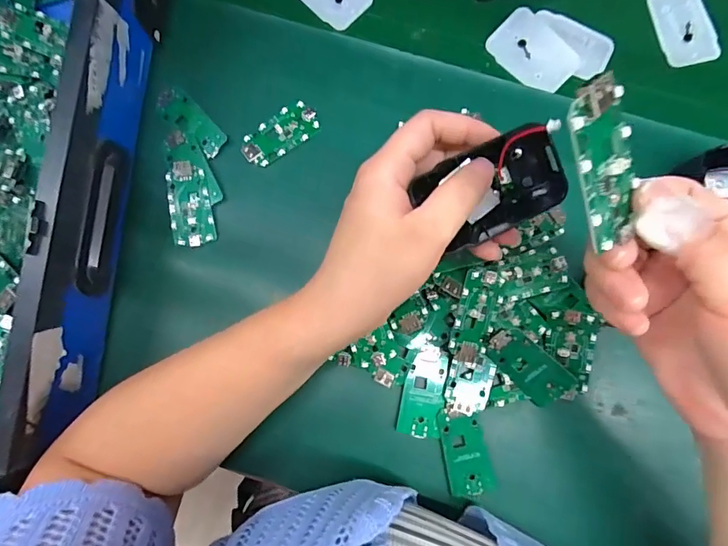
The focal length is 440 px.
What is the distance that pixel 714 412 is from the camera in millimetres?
181

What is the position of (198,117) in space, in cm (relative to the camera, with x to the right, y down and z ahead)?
(-13.1, -12.3, 34.5)

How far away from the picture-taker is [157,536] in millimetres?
235

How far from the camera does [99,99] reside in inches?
11.13

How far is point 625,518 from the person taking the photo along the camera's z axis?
0.319 metres

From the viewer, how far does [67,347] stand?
27.8 cm

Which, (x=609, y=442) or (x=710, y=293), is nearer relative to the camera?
(x=710, y=293)

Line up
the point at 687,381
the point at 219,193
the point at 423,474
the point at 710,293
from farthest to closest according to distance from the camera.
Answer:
the point at 219,193, the point at 423,474, the point at 687,381, the point at 710,293

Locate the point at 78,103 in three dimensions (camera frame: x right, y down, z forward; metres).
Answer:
(-0.174, -0.103, 0.264)

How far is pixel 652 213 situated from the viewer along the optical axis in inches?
6.72

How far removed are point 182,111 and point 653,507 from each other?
456 millimetres

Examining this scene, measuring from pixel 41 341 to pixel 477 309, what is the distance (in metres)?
0.271

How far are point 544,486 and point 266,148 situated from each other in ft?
1.157

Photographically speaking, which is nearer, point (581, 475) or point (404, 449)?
point (404, 449)

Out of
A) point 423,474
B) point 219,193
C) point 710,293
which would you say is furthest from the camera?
point 219,193

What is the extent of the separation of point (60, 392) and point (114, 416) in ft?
0.215

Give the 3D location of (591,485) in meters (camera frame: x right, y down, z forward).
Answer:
(0.176, 0.164, 0.339)

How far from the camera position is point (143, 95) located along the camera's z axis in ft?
1.110

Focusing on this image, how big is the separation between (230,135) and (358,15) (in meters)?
0.152

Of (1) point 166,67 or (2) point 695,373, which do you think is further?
(1) point 166,67

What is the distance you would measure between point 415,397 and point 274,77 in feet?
0.881

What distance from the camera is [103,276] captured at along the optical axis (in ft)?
1.000

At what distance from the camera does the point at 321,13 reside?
369mm
